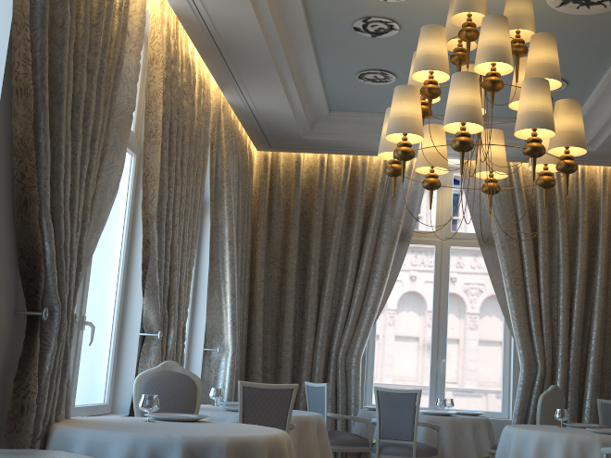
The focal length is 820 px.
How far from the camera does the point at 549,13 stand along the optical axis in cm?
685

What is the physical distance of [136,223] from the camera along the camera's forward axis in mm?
7255

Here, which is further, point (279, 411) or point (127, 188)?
point (127, 188)

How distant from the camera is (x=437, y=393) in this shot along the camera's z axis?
10582 millimetres

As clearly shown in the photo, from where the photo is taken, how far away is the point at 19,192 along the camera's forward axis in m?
4.64

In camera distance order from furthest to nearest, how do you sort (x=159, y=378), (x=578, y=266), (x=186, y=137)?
(x=578, y=266), (x=186, y=137), (x=159, y=378)

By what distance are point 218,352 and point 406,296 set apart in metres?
8.45

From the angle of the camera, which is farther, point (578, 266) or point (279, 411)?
point (578, 266)

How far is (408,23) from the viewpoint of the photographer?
7285mm

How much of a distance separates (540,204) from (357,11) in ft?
14.7

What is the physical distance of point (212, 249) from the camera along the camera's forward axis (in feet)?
30.4

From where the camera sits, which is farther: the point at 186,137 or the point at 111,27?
the point at 186,137

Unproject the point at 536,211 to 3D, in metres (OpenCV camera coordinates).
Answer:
(3.03, -0.23, 10.63)

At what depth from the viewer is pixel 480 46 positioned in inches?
209

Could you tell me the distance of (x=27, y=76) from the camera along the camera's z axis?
14.8ft

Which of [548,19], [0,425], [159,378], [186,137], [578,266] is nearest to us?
[0,425]

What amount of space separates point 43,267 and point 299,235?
6344mm

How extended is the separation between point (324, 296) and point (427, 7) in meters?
4.52

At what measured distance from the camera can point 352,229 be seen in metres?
10.6

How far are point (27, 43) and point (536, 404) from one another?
757 cm

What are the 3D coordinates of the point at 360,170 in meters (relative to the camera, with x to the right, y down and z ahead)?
(0.73, -0.77, 10.81)

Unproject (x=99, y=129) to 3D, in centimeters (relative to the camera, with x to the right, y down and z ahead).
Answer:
(-133, -64, 541)

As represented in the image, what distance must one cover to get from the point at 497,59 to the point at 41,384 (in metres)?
3.38
